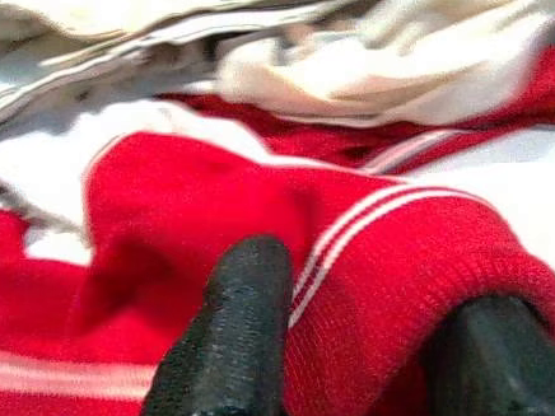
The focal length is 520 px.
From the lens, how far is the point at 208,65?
288mm

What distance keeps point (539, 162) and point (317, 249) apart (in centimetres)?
16.4

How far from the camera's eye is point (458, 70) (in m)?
0.223

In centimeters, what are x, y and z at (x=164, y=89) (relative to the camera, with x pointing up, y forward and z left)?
(6.5, 29.1, 6.1)

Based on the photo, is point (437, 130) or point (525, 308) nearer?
point (525, 308)

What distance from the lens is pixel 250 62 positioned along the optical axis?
25.6 centimetres

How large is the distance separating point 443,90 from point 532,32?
47 mm

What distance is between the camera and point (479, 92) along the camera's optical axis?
22.9 centimetres

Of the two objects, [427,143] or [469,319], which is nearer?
[469,319]

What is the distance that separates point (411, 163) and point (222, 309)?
0.605 feet

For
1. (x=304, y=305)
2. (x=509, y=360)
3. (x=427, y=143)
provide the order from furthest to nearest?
(x=427, y=143), (x=304, y=305), (x=509, y=360)

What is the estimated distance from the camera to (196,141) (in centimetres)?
22.2

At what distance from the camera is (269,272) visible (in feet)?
0.254

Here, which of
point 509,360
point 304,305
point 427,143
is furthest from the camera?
point 427,143

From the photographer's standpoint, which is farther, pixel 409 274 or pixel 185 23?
pixel 185 23

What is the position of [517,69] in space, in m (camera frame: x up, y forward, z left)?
(0.062, 0.226, -0.106)

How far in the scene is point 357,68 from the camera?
23.3 centimetres

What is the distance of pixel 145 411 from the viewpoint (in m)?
0.063

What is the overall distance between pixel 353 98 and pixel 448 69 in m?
0.044

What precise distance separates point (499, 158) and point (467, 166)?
0.57 inches

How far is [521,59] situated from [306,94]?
97 millimetres

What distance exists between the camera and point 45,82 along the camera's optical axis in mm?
288

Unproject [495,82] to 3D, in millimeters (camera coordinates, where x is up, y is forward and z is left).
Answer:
(56, 226, -97)
